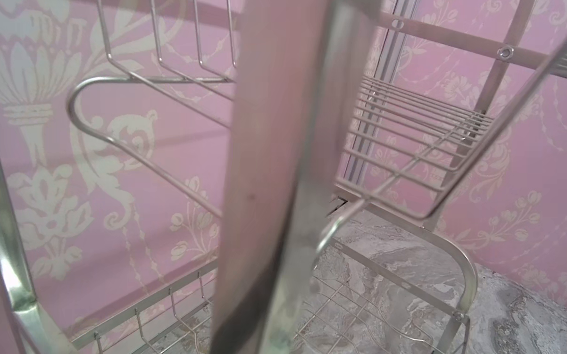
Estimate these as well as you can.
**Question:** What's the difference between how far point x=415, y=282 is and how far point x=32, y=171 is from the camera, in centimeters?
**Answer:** 26.7 cm.

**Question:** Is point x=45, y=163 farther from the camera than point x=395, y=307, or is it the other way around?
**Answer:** Point x=395, y=307.

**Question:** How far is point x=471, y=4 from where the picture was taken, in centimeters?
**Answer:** 57.6 cm.

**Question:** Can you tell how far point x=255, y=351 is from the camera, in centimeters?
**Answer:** 6.4 cm.

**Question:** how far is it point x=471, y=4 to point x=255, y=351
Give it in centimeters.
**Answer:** 69.9 cm.

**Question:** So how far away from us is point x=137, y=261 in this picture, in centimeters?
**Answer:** 33.5 cm.

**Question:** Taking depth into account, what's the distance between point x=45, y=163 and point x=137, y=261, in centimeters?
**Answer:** 13.1 cm.

